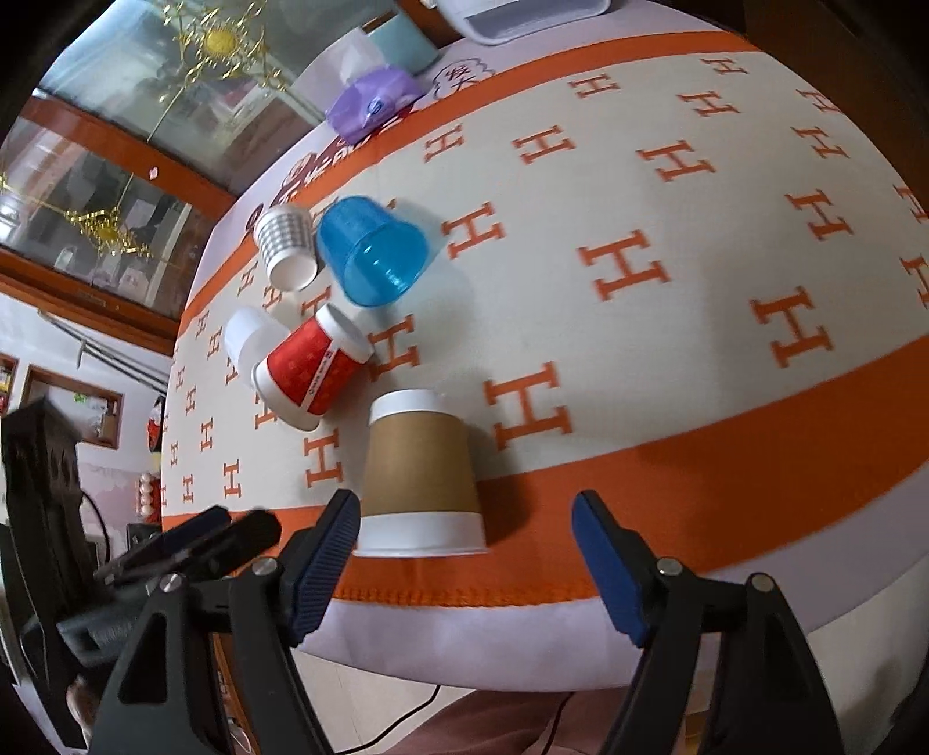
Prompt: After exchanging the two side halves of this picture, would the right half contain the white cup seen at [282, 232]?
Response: yes

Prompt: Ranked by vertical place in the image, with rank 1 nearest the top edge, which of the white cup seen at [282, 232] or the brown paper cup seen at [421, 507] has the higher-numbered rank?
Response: the brown paper cup

